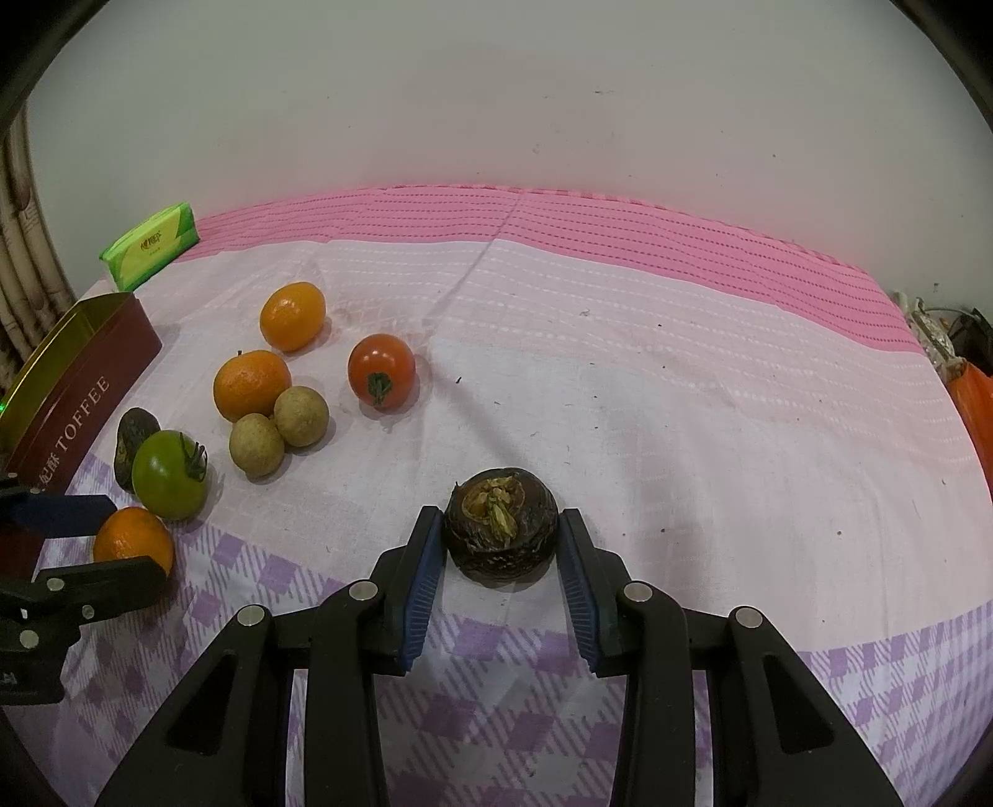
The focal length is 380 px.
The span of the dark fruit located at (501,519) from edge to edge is 35 mm.
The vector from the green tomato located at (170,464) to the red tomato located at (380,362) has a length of 98 mm.
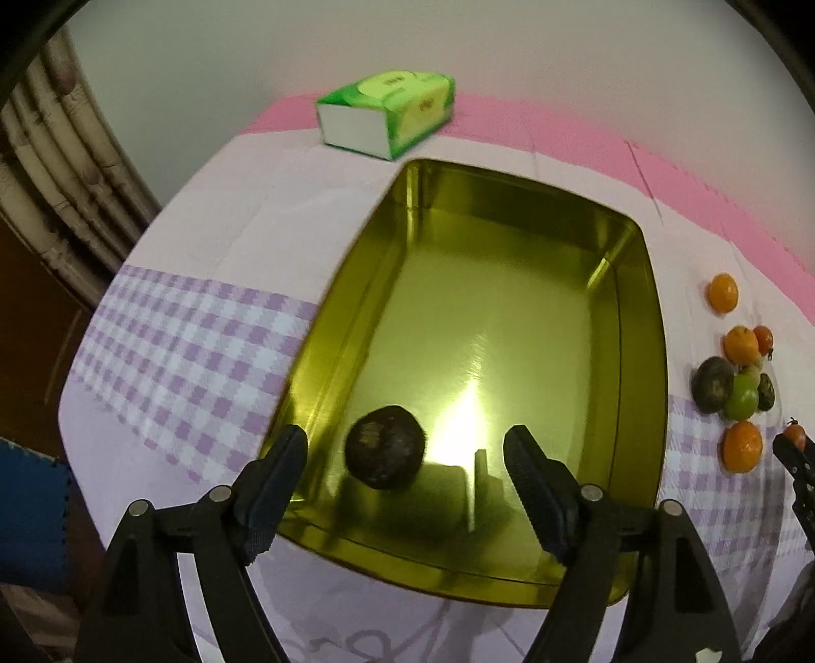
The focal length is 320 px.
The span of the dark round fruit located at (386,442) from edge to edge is 37 mm.
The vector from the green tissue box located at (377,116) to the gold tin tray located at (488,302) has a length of 200 mm.
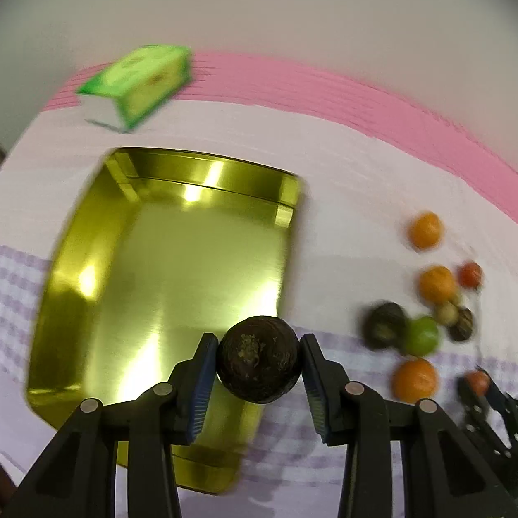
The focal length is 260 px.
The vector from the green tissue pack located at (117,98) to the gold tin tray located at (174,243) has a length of 186 mm.
